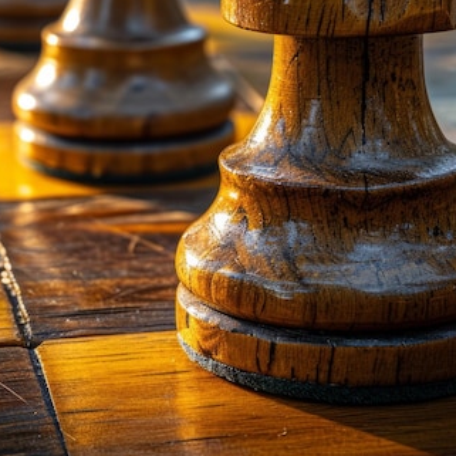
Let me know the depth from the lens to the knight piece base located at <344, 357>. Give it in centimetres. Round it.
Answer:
19 centimetres
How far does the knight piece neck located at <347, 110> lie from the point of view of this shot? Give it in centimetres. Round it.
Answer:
19 centimetres
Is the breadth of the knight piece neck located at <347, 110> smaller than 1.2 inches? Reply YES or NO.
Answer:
YES
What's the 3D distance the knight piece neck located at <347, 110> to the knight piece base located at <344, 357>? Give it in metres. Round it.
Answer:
0.02 metres
